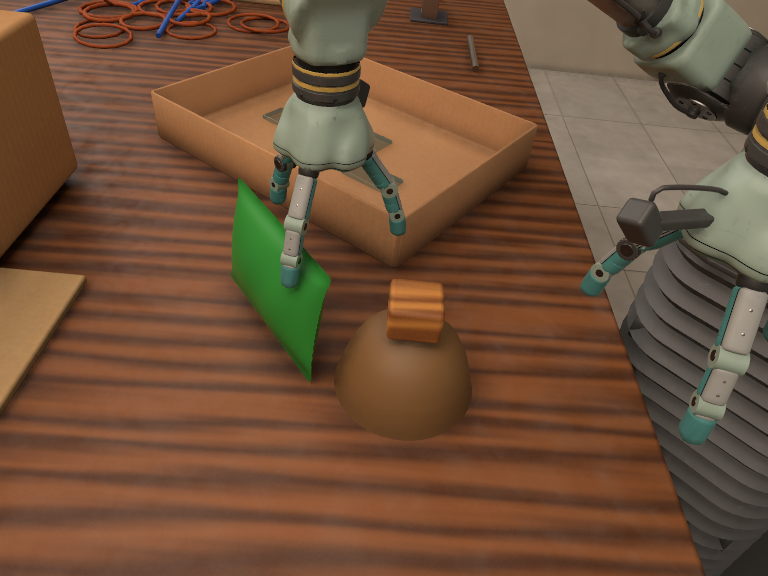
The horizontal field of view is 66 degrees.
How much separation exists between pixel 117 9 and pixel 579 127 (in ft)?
7.045

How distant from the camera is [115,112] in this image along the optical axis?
104.2 cm

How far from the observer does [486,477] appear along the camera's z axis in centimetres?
56.5

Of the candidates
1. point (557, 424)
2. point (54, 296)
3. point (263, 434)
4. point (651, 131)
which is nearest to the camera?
point (263, 434)

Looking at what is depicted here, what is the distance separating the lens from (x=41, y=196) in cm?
78.5

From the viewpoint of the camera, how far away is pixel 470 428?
23.84 inches

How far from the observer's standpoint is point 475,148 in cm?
104.3

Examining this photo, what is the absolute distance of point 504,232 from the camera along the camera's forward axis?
0.870m

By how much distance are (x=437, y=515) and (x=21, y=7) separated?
150.2 centimetres

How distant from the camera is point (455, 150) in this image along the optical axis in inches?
40.62

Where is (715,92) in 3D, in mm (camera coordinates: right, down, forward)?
(412, -243, 737)

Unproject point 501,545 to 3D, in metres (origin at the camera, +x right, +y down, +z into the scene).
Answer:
(0.102, 0.224, 0.516)

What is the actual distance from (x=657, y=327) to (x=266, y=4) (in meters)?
1.284

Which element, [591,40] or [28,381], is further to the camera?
[591,40]

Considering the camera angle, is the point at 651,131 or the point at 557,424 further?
the point at 651,131

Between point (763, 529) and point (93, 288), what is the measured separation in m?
0.969

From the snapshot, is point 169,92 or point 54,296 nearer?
point 54,296

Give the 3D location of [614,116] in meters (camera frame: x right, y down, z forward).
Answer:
(1.166, -0.867, 3.001)

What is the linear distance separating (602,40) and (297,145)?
3.281m

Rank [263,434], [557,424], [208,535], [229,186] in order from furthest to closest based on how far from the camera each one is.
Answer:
[229,186], [557,424], [263,434], [208,535]

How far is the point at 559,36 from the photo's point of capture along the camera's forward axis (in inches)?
128.94

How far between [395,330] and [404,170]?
472 mm

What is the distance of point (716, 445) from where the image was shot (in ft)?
2.554
